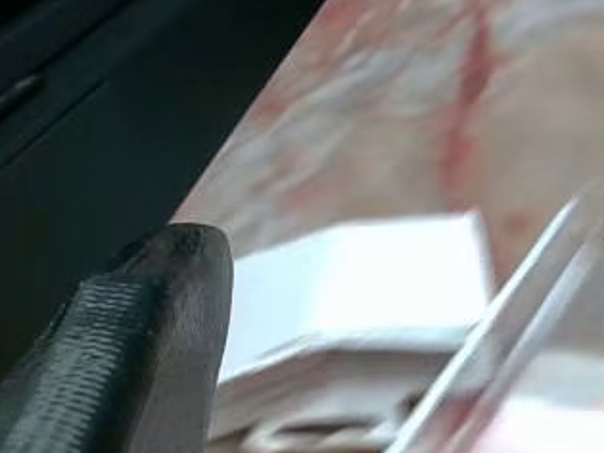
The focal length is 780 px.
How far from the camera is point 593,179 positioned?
303mm

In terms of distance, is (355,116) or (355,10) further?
(355,10)

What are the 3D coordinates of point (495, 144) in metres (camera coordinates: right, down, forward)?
(0.089, -0.038, 0.351)

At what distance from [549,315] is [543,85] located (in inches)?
6.45

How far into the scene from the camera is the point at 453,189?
0.336 m

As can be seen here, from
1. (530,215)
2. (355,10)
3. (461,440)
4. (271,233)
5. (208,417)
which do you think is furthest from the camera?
(355,10)

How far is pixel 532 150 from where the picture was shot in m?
0.336

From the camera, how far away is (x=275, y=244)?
13.86 inches

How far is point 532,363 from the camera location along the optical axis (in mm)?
242

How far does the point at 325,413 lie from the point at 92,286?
0.179 metres

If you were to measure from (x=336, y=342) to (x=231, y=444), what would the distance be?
0.167ft

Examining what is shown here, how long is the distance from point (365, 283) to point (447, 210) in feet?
0.206

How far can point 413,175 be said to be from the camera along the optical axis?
35.7cm

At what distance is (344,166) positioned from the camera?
38.8 cm

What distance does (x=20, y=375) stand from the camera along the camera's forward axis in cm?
6.7

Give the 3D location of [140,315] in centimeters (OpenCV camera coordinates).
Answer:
(-1.5, 0.8, 7.2)

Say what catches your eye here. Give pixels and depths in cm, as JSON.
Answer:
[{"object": "paper", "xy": [357, 311], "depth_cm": 26.6}]

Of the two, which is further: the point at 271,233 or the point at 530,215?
the point at 271,233
